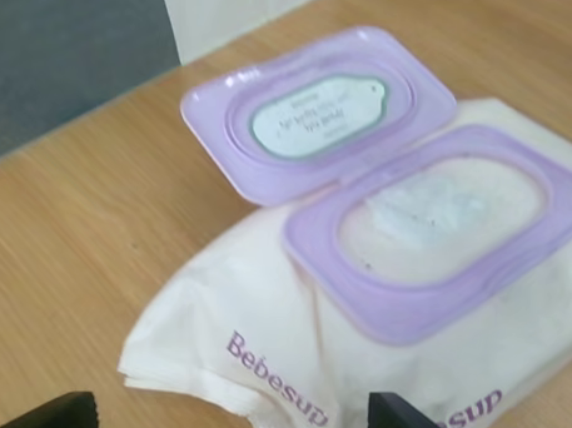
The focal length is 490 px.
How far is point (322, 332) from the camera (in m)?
0.15
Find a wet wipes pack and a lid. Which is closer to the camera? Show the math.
Wet wipes pack: pixel (436, 252), depth ≈ 16.0 cm
Lid: pixel (286, 124), depth ≈ 19.9 cm
Depths: 16.0 < 19.9
Closer to the camera: wet wipes pack
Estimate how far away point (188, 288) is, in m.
0.17
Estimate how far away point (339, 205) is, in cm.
17.4
